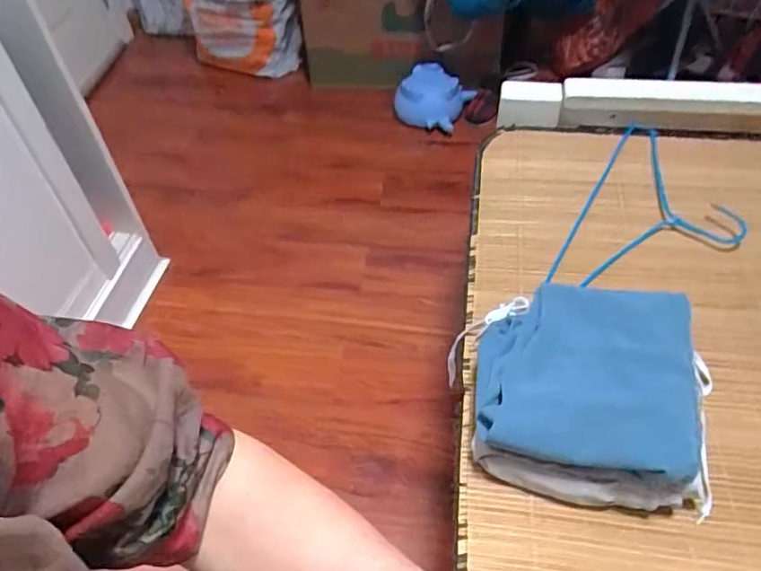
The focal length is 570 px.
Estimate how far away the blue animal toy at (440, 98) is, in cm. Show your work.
Edges: (402, 79), (459, 116)
Real size ≈ 19.9 cm
Apparent size = √((459 - 402)² + (116 - 79)²) = 68 px
Depth = focal length · real size / apparent size = 570 · 19.9 / 68 = 166.8 cm
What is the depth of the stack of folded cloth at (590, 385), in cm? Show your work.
Edges: (475, 384), (709, 384)
Real size ≈ 23.9 cm
Apparent size = 709 - 475 = 234 px
Depth = focal length · real size / apparent size = 570 · 23.9 / 234 = 58.2 cm
